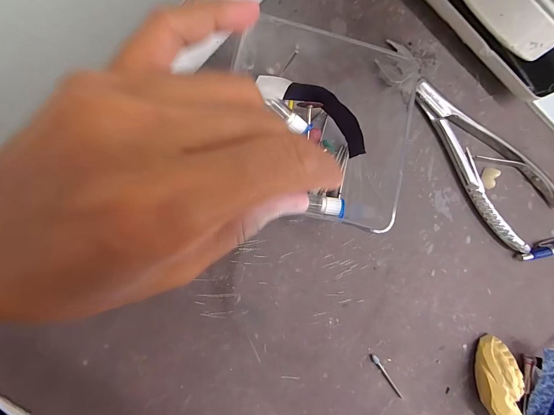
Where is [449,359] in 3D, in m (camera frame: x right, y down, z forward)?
(0.138, 0.121, 0.218)

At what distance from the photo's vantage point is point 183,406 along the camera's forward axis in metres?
0.185

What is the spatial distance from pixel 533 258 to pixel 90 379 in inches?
13.26

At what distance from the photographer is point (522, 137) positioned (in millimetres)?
230

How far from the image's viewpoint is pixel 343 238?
0.674ft

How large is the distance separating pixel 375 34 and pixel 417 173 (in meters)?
0.111

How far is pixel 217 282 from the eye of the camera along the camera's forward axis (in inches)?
7.45

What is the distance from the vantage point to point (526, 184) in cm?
23.0

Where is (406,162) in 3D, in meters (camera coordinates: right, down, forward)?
(0.101, -0.035, 0.214)

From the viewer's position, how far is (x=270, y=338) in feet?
0.643

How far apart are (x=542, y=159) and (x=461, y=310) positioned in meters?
0.146

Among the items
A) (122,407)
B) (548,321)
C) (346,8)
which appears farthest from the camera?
(548,321)

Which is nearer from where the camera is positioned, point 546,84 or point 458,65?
point 546,84

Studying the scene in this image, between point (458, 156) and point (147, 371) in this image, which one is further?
point (458, 156)

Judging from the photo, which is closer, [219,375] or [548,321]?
[219,375]

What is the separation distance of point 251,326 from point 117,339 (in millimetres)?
88

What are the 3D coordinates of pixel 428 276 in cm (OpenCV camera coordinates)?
(12.0, 5.4, 21.6)

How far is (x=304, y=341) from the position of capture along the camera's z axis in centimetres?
20.0

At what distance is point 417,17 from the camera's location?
21.6cm

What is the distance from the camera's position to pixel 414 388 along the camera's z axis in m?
0.214

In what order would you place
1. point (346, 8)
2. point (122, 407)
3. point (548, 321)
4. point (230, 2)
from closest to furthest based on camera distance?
1. point (230, 2)
2. point (122, 407)
3. point (346, 8)
4. point (548, 321)

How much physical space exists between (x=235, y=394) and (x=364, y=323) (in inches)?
4.15

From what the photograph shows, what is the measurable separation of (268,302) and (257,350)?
1.34 inches
